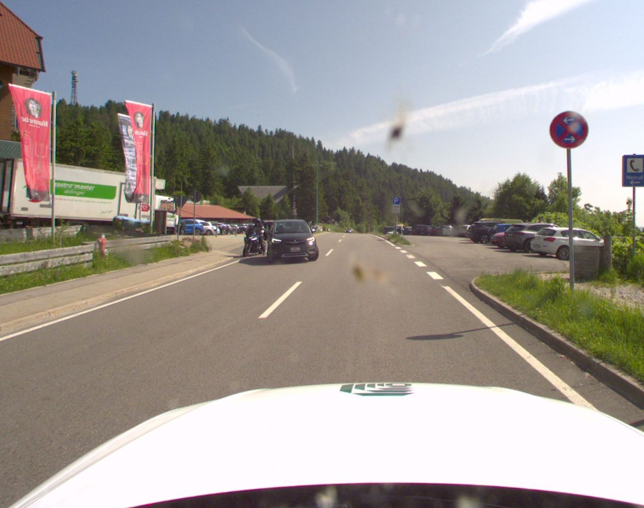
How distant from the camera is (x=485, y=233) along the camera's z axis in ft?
101

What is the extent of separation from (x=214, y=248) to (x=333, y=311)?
60.1 ft

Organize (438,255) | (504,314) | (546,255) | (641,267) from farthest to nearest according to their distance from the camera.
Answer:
(546,255) > (438,255) > (641,267) > (504,314)

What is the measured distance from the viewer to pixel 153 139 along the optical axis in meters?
18.6

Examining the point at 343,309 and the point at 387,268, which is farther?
the point at 387,268

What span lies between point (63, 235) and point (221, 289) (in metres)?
11.4

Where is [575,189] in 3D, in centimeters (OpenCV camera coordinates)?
(3139, -784, 5055)

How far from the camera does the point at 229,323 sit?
6.94 metres

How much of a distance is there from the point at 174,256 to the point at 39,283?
7390 millimetres

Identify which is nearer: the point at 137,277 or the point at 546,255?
the point at 137,277

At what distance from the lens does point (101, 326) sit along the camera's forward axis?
7266 mm

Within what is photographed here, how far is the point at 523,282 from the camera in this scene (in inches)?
297

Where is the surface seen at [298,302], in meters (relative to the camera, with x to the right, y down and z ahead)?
(-0.38, 0.87, 8.40)

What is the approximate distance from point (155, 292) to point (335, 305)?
4.76m

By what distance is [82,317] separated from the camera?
794cm

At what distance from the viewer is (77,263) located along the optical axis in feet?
41.6

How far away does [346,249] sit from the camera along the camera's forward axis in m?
22.8

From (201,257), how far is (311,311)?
12597 millimetres

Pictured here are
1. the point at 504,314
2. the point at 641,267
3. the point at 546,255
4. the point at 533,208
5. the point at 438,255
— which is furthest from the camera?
the point at 533,208

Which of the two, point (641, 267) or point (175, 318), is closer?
point (175, 318)

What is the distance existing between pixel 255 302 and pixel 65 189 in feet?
61.0

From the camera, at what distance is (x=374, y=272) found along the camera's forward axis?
1242 cm

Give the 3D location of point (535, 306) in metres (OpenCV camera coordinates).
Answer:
(3.05, 0.73, 6.01)
